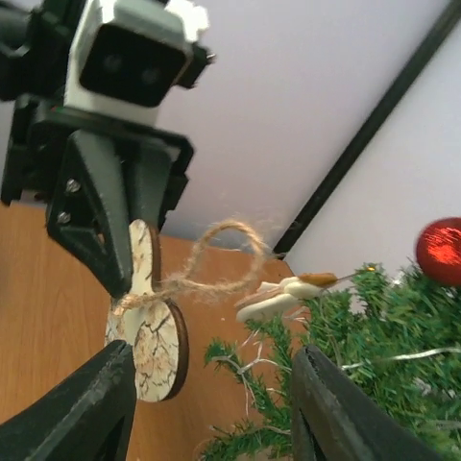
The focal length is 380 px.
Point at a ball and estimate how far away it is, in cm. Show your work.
Pixel: (455, 250)
Opposite edges: (456, 217), (456, 285)
Span in pixels = 285 - 217 = 68 px
True span ≈ 4.7 cm
Distance = focal length · true span / span in pixels = 380 · 4.7 / 68 = 26.3 cm
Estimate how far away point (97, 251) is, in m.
0.189
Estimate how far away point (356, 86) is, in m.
0.814
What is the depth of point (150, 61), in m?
0.167
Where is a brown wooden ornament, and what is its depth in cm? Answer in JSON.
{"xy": [154, 328], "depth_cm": 13.9}
